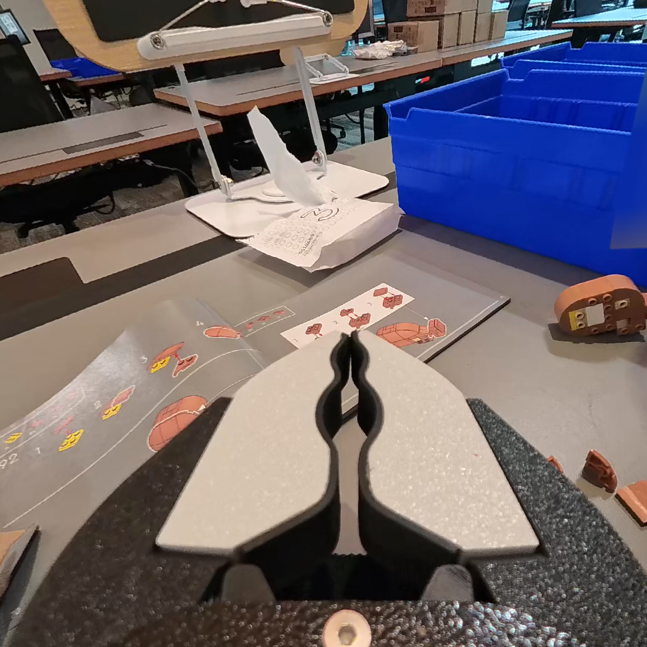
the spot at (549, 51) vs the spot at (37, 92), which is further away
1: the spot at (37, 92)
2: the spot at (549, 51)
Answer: 1
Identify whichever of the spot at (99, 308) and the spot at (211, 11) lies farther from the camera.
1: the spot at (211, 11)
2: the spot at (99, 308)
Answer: 1
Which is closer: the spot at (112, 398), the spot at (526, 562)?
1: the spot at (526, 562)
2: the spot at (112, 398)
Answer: 1
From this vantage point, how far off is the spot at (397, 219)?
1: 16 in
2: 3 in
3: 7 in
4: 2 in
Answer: 1
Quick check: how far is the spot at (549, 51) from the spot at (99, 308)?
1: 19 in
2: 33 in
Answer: 2
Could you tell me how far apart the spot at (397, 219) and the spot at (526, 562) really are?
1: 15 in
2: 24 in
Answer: 1
